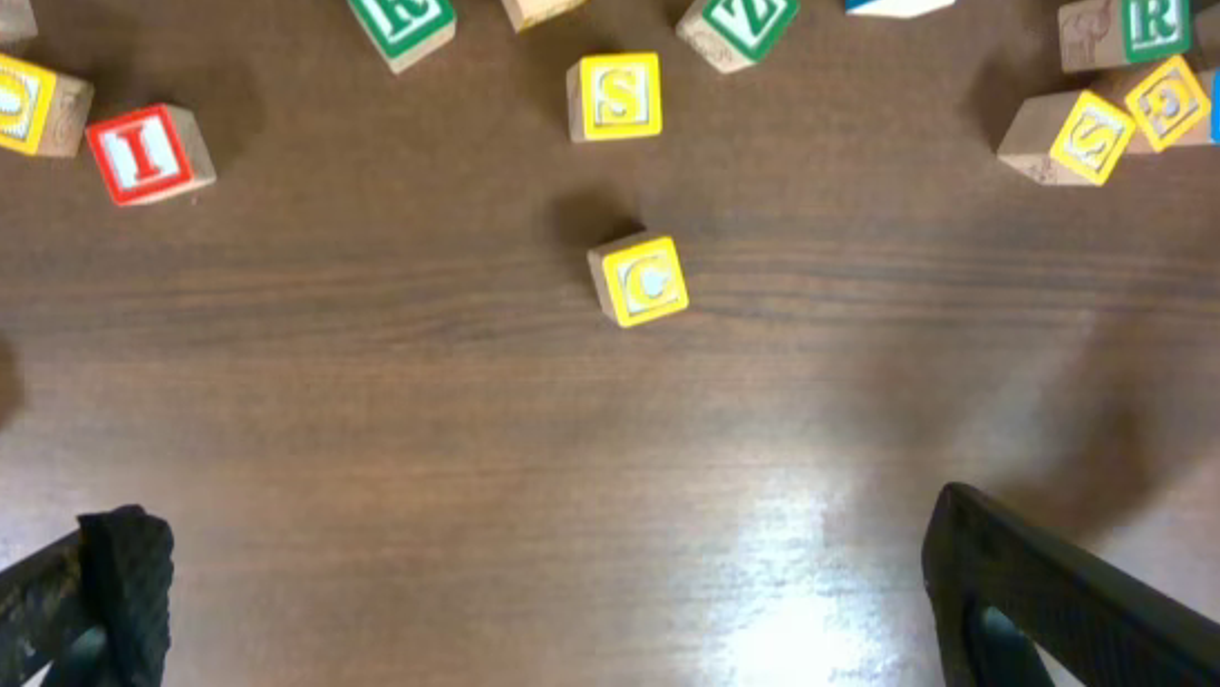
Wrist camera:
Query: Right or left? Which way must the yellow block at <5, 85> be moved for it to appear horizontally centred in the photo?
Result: Right.
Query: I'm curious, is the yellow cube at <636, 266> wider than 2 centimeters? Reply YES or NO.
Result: YES.
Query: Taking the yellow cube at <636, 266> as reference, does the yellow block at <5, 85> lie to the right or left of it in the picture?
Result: Left.
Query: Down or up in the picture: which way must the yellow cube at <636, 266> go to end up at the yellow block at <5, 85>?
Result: Up.
